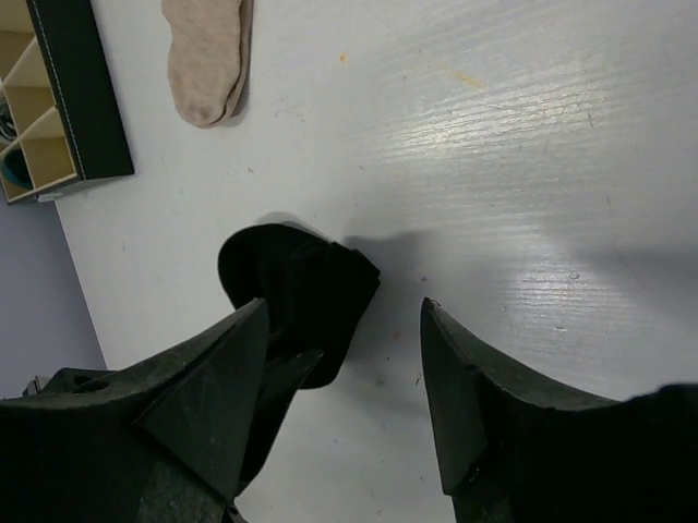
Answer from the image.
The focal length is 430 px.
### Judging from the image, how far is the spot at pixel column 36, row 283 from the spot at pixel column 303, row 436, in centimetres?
about 54 centimetres

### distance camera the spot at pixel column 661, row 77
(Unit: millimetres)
about 137 millimetres

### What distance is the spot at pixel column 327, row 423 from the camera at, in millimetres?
about 311 millimetres

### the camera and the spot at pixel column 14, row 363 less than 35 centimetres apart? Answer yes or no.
no

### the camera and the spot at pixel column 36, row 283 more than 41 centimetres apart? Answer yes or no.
yes

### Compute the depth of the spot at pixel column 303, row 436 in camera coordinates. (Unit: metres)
about 0.34 metres

